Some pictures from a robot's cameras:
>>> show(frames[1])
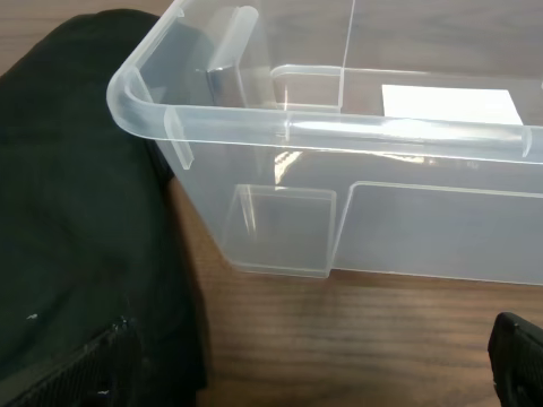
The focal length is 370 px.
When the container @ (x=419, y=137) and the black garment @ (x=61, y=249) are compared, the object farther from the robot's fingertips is the black garment.
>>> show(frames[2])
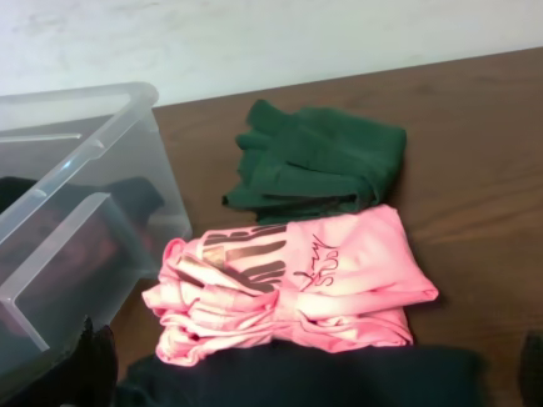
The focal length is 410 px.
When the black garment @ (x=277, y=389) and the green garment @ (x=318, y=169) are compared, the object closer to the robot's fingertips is the black garment.
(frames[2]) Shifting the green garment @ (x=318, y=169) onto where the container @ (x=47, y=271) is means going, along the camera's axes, 15.8 centimeters to the left, 7.0 centimeters down and 9.5 centimeters back.
